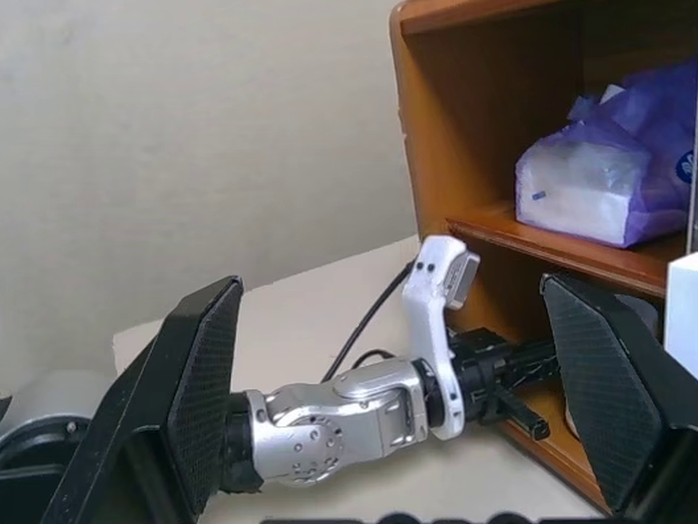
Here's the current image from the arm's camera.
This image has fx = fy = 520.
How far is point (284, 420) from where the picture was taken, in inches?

About 11.9 inches

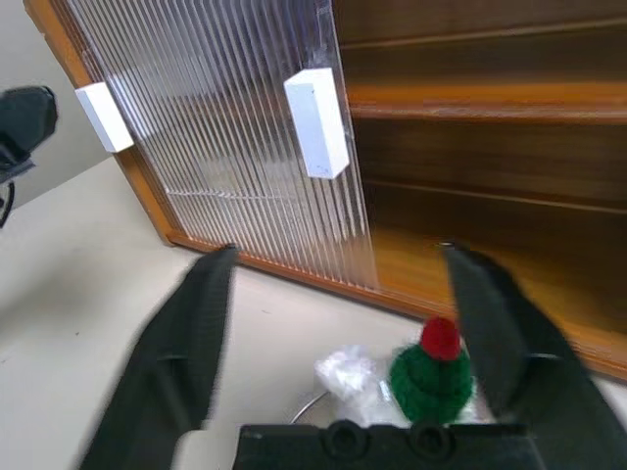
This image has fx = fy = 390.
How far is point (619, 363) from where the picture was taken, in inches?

About 9.4 inches

